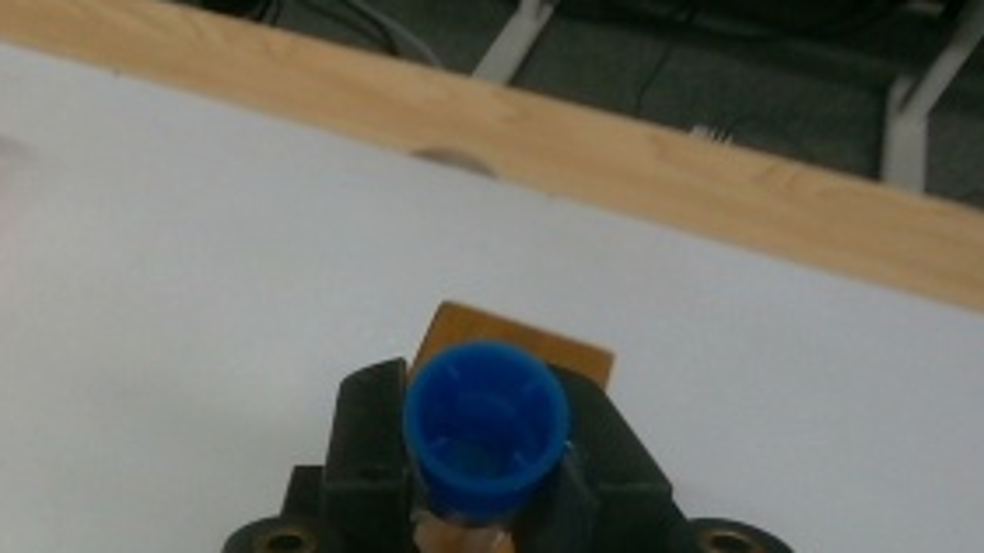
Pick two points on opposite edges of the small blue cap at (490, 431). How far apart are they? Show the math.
Physical size ≈ 1.9 cm
Endpoints: (456, 347), (521, 505)
Size in the image = √((521 - 456)² + (505 - 347)²) = 171 px
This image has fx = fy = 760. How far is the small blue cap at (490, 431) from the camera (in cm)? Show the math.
Distance from the camera = focal length × physical size / size in the image = 760 × 1.9 / 171 = 8.4 cm
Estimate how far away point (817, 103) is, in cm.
147.1
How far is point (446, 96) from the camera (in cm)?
37.5
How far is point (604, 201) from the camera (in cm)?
33.1
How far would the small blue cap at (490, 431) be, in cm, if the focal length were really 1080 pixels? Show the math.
Distance from the camera = focal length × physical size / size in the image = 1080 × 1.9 / 171 = 12.0 cm
